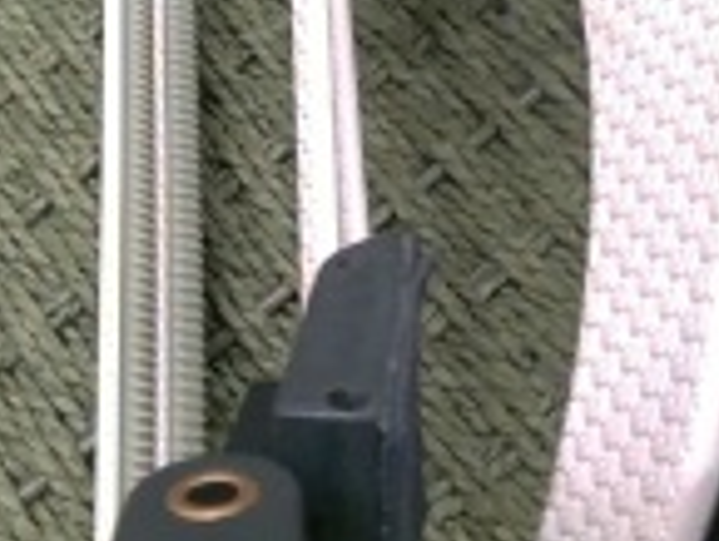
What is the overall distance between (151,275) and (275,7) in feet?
0.21

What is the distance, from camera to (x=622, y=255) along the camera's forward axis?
82 mm

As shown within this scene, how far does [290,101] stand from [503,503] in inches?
3.47

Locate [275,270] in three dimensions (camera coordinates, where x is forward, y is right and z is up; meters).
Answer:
(0.199, -0.015, 0.000)

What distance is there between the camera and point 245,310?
197 mm

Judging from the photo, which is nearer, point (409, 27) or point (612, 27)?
point (612, 27)

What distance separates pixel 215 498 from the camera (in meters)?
0.07

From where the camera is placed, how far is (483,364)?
0.19 metres

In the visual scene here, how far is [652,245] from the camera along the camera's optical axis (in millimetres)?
80

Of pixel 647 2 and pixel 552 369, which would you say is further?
pixel 552 369

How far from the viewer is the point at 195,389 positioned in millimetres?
189

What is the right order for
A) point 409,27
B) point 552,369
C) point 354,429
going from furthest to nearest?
point 409,27 → point 552,369 → point 354,429

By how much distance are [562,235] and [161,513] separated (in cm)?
13.4

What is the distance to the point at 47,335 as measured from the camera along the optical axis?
201mm

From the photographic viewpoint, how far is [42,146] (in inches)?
8.56

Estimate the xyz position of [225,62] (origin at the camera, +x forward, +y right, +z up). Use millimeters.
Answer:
(219, -26, 42)
